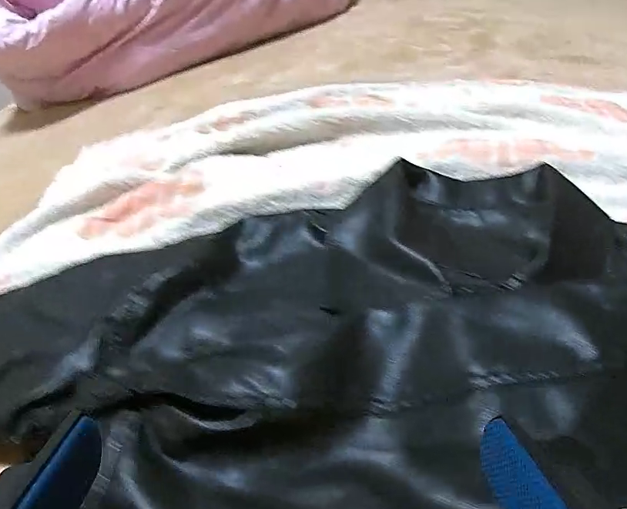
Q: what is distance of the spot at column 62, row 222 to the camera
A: 46.4 cm.
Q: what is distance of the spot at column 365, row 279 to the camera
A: 27.6 cm.
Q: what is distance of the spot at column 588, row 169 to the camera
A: 36.2 cm.
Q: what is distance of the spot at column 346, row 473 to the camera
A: 19.8 cm.
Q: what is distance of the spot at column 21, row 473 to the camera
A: 8.0 cm.
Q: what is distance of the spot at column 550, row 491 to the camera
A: 7.7 cm.
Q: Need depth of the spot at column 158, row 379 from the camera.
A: 22.8 cm.
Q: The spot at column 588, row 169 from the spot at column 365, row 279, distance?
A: 24.5 cm.
